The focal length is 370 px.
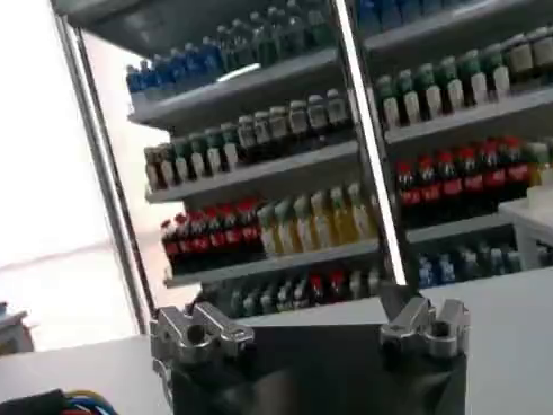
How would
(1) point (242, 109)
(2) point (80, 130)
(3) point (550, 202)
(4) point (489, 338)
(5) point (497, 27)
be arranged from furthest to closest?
(2) point (80, 130) > (1) point (242, 109) > (5) point (497, 27) > (3) point (550, 202) > (4) point (489, 338)

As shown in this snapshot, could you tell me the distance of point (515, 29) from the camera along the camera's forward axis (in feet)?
4.544

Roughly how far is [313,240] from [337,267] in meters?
0.204

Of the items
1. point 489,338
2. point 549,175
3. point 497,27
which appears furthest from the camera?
point 497,27

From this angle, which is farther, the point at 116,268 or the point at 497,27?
the point at 116,268

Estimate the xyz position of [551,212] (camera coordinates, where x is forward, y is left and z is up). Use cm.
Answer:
(84.2, -65.2, -1.2)

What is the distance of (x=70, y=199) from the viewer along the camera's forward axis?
97.94 inches

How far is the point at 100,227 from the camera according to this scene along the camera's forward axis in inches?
96.52

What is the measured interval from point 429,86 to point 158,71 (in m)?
1.069

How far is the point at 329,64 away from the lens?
1394 mm

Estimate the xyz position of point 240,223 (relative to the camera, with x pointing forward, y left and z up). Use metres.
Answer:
(1.482, 0.140, -0.065)

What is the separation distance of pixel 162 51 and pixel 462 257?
1.641m

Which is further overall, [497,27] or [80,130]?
[80,130]

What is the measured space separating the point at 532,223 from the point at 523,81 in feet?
2.045

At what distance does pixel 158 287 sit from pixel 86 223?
63.6cm

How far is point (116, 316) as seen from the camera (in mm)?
2505

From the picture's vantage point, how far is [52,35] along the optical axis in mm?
2374

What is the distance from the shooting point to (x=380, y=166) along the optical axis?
1.180m

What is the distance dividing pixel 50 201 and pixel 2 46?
1.016m

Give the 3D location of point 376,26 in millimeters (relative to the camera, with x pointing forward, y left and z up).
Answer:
(1325, -361, 647)

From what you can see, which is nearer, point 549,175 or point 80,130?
point 549,175

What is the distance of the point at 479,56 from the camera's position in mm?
1228

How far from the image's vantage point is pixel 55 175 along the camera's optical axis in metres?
2.494
